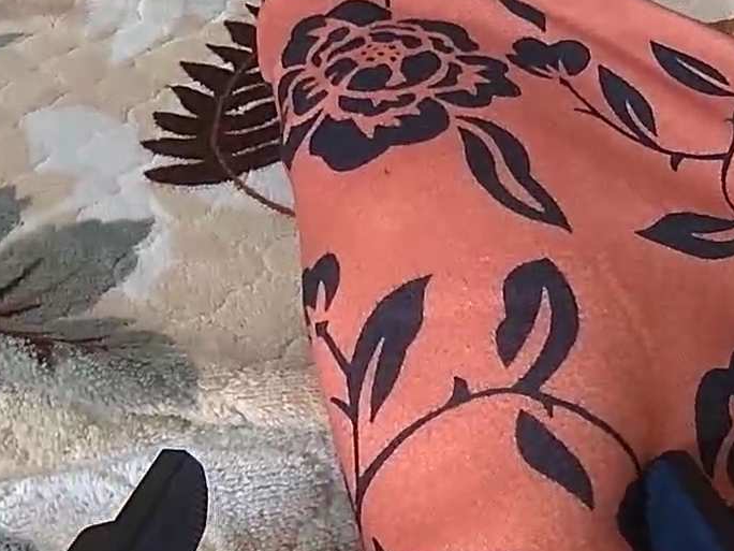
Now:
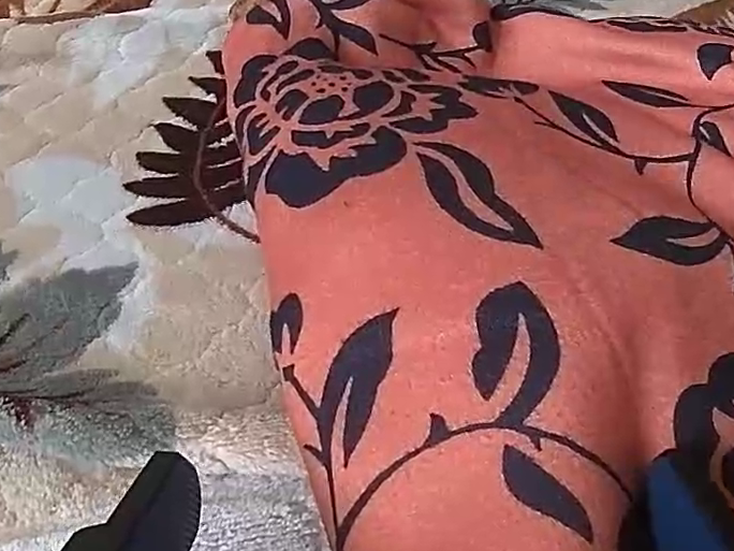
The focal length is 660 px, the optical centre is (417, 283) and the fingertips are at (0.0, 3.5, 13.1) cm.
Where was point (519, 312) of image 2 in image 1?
[543, 287]
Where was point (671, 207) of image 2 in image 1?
[698, 204]
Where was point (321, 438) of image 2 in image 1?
[349, 393]
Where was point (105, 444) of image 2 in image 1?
[128, 390]
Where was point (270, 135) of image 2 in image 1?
[317, 99]
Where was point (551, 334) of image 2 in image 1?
[571, 309]
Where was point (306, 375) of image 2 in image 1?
[339, 332]
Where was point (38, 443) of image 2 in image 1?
[56, 385]
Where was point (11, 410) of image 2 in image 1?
[33, 352]
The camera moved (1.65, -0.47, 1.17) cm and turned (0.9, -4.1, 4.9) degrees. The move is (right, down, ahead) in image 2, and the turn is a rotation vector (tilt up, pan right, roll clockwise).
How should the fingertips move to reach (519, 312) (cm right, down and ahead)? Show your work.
In image 1: (543, 287)
Lens distortion: small
With the camera's turn undone = (543, 287) rotated by (-0.9, 4.1, -4.9) degrees = (593, 285)
Shift in x = 593 - 519 = 74 px
Pixels from centre = 593 - 417 = 176 px
Depth = (focal length × move right - pixels from centre × move ahead) / shift = (660 × 1.65 - 176 × 1.17) / 74 = (1089 - 205.92) / 74 = 883.08 / 74 = 11.9 cm
Right of the camera = (x - centre x) × depth / focal length = (519 - 417) × 11.9 / 660 = 1.8 cm
Down from the camera = (y - centre y) × depth / focal length = (312 - 283) × 11.9 / 660 = 0.5 cm
Offset = (right, down, depth) - fingertips = (1.8, 0.5, 11.9) - (0.0, 3.5, 13.1) = (1.8, -3.0, -1.2) cm
Between the fingers? no
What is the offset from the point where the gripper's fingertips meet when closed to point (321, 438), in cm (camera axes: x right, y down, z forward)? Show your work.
In image 1: (349, 393)
Lens distortion: small
With the camera's turn undone = (349, 393) rotated by (-0.9, 4.1, -4.9) degrees = (406, 407)
Shift in x = 406 - 321 = 85 px
Pixels from centre = 406 - 417 = -11 px
Depth = (focal length × move right - pixels from centre × move ahead) / shift = (660 × 1.65 - (-11) × 1.17) / 85 = (1089 - (-12.87)) / 85 = 1101.87 / 85 = 13.0 cm
Right of the camera = (x - centre x) × depth / focal length = (321 - 417) × 13.0 / 660 = -1.9 cm
Down from the camera = (y - centre y) × depth / focal length = (438 - 283) × 13.0 / 660 = 3.1 cm
Offset = (right, down, depth) - fingertips = (-1.9, 3.1, 13.0) - (0.0, 3.5, 13.1) = (-1.9, -0.4, -0.1) cm
Between the fingers? yes
